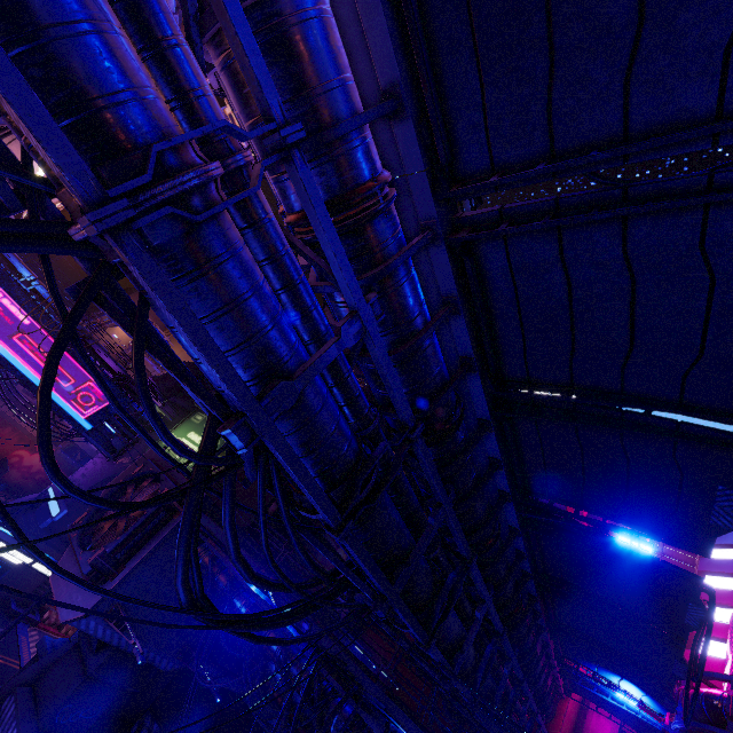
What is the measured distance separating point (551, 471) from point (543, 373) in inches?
134

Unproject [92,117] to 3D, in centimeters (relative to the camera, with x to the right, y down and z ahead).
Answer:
(-238, -216, 318)

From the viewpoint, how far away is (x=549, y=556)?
12523 millimetres

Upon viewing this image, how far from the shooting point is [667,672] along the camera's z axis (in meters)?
12.9

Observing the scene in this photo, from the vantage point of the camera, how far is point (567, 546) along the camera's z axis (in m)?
11.6

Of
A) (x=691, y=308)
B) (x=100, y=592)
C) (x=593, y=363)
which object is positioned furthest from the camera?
(x=593, y=363)

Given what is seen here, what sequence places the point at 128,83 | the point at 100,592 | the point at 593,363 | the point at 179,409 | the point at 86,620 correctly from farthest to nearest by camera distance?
the point at 179,409
the point at 86,620
the point at 593,363
the point at 100,592
the point at 128,83

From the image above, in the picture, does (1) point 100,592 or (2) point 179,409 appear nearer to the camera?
(1) point 100,592

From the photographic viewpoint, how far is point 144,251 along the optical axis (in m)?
3.33

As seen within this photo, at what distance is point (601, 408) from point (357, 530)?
17.8ft

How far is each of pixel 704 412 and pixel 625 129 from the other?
474 centimetres

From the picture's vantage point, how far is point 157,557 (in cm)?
1494

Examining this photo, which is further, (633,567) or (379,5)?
(633,567)

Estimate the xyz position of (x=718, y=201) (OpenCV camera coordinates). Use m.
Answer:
(4.14, -1.94, 4.30)

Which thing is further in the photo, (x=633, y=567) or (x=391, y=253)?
(x=633, y=567)

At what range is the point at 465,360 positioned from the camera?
26.2ft

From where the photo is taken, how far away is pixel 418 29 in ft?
16.0

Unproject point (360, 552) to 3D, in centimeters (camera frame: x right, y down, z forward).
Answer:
(-11, 313, 616)

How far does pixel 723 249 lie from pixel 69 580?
8.79 metres

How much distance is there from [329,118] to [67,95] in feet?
9.45

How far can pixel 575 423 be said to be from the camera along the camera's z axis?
7633mm

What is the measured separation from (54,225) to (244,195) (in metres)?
1.83

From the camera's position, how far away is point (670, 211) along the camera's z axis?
4773 millimetres
